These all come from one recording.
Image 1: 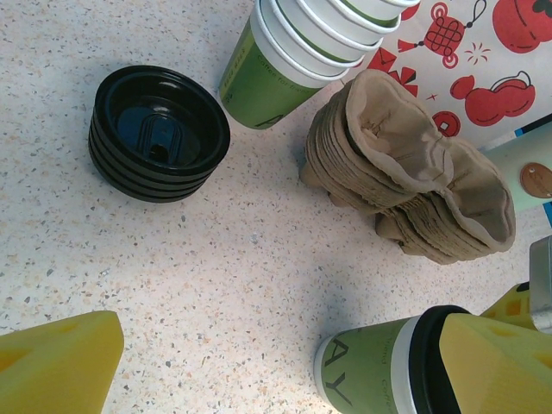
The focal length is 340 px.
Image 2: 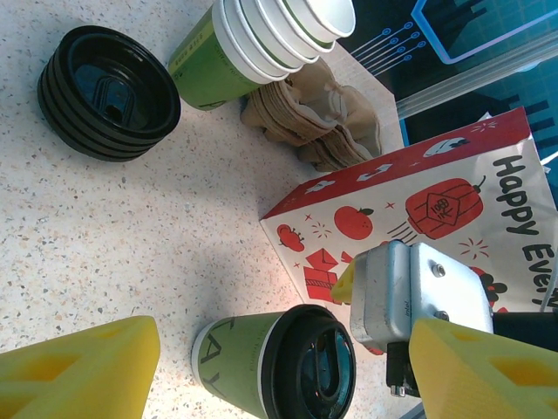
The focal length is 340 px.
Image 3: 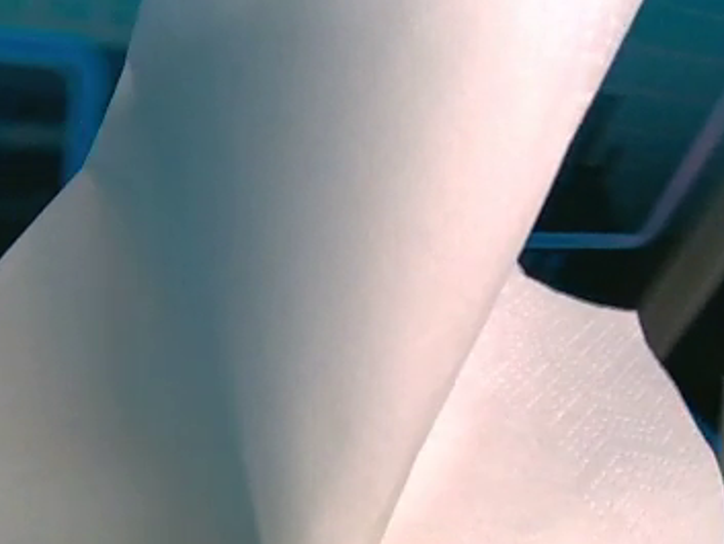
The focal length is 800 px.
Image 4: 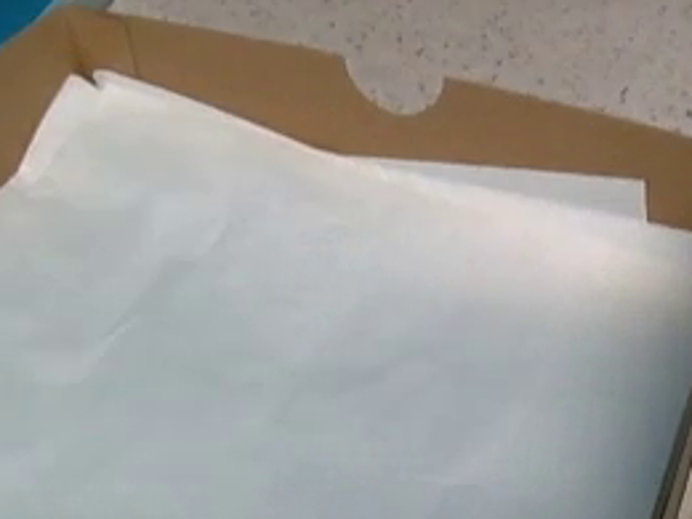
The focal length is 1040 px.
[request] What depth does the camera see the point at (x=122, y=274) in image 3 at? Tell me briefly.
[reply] Depth: 94 millimetres.
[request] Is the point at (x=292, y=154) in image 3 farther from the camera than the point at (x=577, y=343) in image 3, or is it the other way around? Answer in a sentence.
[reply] The point at (x=577, y=343) in image 3 is further.
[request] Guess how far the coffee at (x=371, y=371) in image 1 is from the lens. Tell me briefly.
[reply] 218 millimetres.
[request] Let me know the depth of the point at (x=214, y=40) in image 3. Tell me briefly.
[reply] Looks like 78 millimetres.
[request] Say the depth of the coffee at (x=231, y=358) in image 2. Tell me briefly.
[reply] Around 245 millimetres.
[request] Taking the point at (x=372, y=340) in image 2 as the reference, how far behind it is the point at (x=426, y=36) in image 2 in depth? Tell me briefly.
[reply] Around 578 millimetres, I think.
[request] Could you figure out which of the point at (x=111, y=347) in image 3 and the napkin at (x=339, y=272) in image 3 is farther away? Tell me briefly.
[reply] The point at (x=111, y=347) in image 3, by depth.
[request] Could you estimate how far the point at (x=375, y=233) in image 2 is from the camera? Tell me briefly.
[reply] Estimated at 327 millimetres.
